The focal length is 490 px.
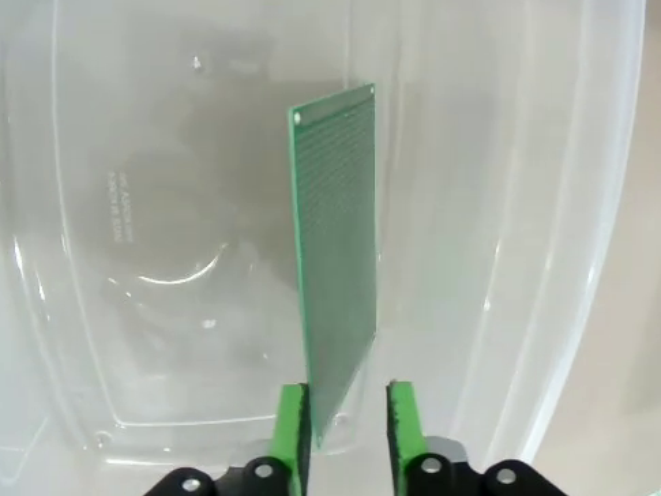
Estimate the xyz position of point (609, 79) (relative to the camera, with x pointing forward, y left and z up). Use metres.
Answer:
(0.211, -0.140, 0.086)

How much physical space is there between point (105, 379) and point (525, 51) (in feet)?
0.816

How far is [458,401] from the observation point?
0.900ft

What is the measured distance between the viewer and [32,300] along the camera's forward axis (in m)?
0.192

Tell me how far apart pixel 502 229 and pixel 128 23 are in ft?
0.622

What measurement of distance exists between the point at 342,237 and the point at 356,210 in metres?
0.012

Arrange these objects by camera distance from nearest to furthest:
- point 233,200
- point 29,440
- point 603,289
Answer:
point 233,200 → point 29,440 → point 603,289

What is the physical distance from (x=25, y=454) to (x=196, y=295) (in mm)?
147

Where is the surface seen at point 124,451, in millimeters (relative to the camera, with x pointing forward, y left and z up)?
(235, 113, -109)

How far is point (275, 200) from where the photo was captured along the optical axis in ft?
0.654

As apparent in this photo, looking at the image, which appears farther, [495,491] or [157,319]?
[157,319]

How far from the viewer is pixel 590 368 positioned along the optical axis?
0.970 feet

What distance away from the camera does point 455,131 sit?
0.205 m

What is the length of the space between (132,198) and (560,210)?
0.204m

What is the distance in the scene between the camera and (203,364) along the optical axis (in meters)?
0.225

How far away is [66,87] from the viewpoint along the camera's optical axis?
162 mm

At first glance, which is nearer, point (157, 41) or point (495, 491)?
point (495, 491)

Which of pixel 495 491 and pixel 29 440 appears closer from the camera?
pixel 495 491

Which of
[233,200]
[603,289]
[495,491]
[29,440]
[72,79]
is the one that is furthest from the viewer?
[603,289]

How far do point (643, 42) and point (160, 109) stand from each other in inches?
9.33

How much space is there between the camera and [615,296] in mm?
273

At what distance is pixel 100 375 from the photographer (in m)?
0.215

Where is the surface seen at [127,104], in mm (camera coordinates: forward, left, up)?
(171, 77, 55)
